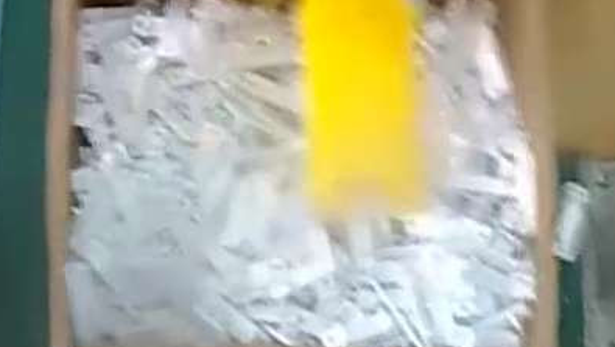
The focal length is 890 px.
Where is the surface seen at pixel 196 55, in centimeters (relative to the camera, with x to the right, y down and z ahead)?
(-4.9, -5.3, 40.0)

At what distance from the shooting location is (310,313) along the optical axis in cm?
38.7

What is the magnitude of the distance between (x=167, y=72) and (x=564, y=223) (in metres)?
0.204

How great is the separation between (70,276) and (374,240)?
0.133m

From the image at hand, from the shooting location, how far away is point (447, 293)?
380 mm

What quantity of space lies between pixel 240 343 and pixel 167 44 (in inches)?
5.33

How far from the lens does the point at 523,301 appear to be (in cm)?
37.5

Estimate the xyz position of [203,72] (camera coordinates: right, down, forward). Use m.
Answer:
(-0.047, -0.045, 0.401)

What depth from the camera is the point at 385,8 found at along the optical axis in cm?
31.2

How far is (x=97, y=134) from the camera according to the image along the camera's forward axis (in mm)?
388

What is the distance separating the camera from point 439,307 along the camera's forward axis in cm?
37.9

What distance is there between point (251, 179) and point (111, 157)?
0.212 feet

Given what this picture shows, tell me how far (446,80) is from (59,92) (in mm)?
170

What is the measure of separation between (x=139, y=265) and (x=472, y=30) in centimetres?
18.2

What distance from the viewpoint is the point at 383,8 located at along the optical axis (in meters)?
0.312

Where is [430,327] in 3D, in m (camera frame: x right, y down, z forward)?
(0.052, 0.066, 0.377)

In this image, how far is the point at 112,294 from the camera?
0.374 meters

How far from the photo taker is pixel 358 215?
404 mm
